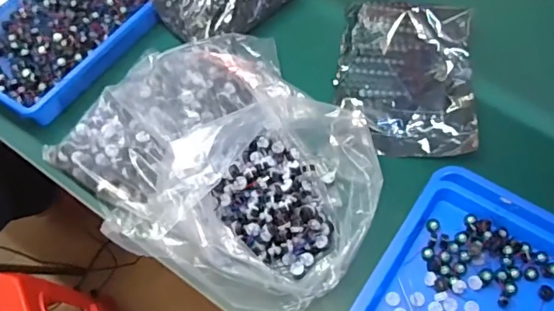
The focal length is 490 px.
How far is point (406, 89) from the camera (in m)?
0.904
